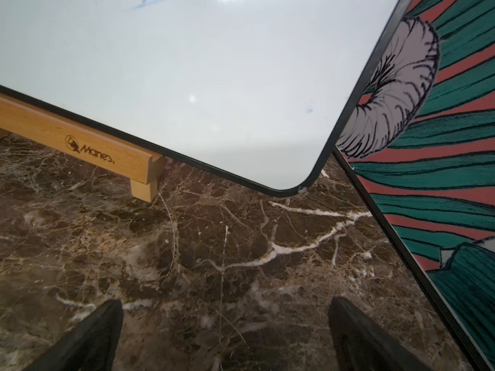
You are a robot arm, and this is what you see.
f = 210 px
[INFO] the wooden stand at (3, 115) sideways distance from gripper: Left: 6.3 inches.
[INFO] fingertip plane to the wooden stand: 3.7 inches.
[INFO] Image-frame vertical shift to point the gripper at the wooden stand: Up.
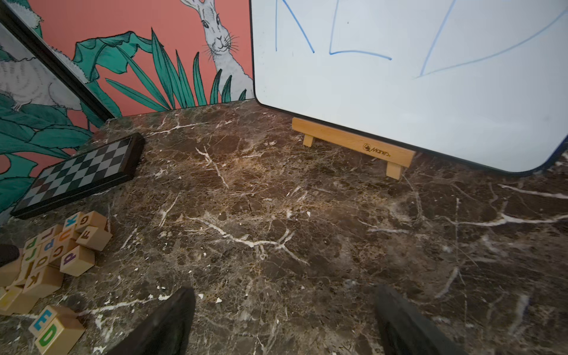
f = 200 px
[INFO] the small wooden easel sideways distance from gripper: Right: 6.0 inches.
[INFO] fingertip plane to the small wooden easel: 7.3 inches.
